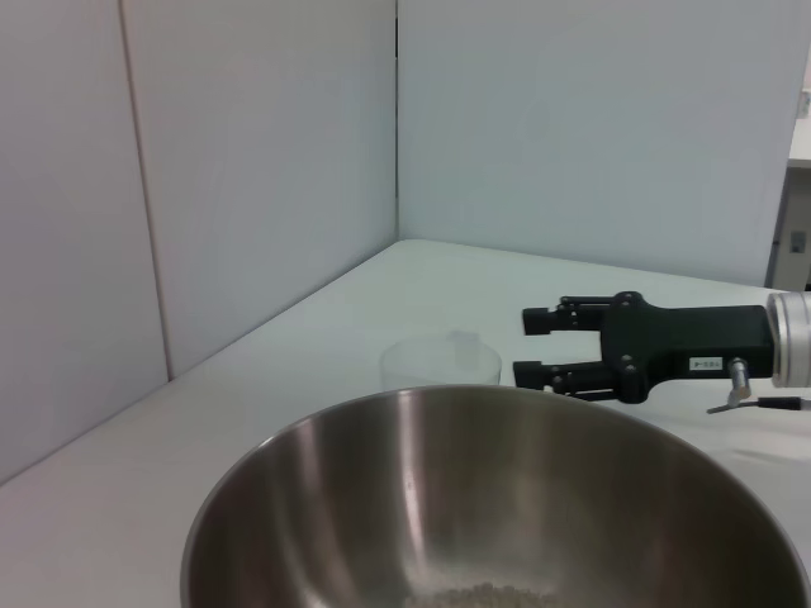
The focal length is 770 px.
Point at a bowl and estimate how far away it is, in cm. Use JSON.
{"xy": [494, 508], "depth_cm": 38.6}
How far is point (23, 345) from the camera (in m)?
0.455
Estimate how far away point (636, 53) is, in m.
0.720
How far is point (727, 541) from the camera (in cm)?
31.5
